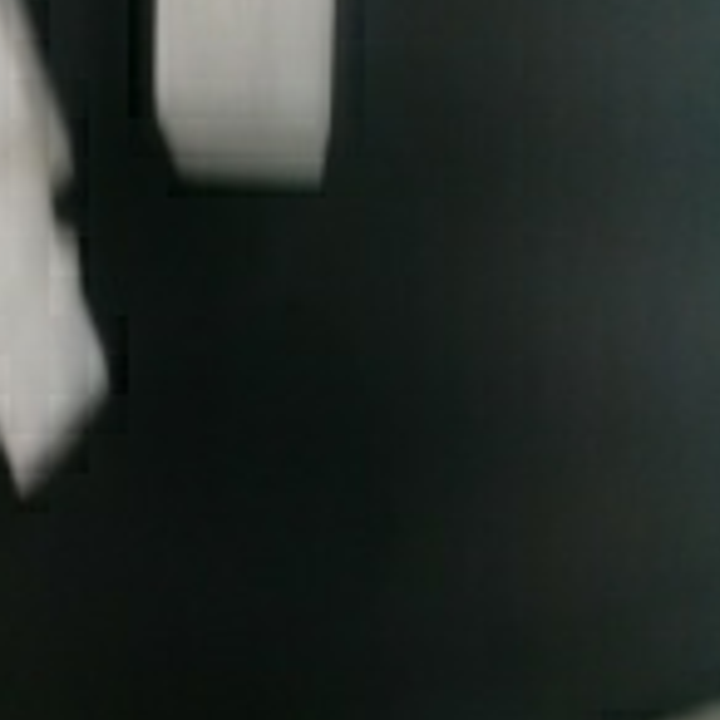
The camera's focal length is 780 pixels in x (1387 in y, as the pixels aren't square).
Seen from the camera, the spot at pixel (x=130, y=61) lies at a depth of 16.2 centimeters.
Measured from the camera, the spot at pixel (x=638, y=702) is 17.0 centimeters away.
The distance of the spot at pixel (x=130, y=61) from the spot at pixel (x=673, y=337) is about 12.0 centimeters.
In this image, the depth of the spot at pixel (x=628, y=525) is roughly 17.1 centimeters.
